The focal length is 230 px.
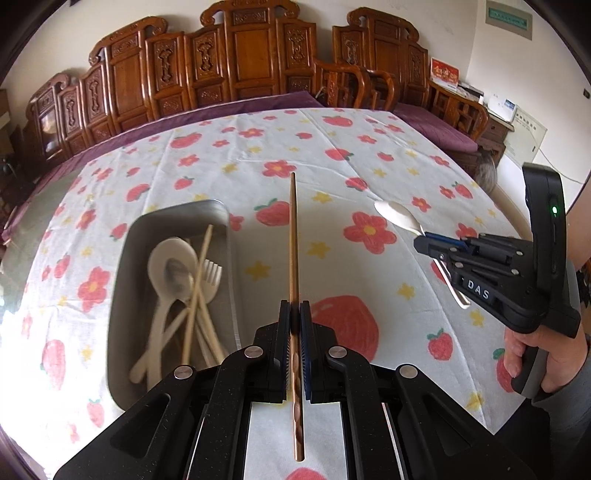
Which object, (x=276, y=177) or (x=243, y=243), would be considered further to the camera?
(x=276, y=177)

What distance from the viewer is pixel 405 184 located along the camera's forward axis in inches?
13.78

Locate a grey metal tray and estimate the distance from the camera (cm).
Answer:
(121, 280), 17.5 cm

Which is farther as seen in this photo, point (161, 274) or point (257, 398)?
point (161, 274)

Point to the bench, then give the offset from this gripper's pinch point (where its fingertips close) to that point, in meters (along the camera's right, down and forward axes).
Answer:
(438,130), offset (0.667, -0.596, 0.662)

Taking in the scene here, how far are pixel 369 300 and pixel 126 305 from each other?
0.813ft

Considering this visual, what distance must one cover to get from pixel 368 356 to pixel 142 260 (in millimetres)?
265

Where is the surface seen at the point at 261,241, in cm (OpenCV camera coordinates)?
(-4.0, -1.2, 26.7)

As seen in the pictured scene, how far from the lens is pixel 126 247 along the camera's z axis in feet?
0.638

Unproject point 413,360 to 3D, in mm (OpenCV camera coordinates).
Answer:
(116, 107, 183)

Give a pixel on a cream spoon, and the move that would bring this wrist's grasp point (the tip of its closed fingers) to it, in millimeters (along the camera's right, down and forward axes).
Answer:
[396, 215], offset (103, -71, 82)

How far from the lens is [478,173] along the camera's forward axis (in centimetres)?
117.5

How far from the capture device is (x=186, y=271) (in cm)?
20.7

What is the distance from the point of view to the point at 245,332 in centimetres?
20.0

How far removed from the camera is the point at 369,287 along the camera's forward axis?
23.3cm

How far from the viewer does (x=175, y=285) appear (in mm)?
202

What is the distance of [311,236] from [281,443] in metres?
0.225

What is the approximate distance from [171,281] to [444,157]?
61.3cm

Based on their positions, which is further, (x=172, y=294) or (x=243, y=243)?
(x=243, y=243)

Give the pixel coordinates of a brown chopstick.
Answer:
(293, 236)

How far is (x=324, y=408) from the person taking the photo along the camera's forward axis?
0.160 meters
